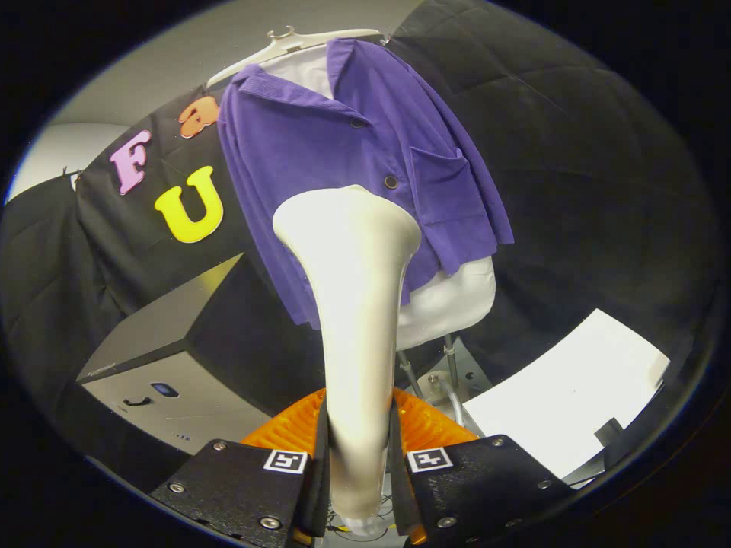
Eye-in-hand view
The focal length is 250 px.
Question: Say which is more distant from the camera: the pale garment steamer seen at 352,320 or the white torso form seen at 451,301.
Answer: The more distant is the white torso form.

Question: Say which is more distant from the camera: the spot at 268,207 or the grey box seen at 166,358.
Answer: The more distant is the spot at 268,207.

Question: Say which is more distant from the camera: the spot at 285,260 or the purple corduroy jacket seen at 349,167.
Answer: The more distant is the spot at 285,260.

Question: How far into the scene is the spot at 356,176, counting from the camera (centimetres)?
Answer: 31.5 centimetres.

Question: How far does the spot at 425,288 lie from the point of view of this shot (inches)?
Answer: It's roughly 14.6 inches from the lens.

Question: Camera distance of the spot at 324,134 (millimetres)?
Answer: About 290 millimetres.

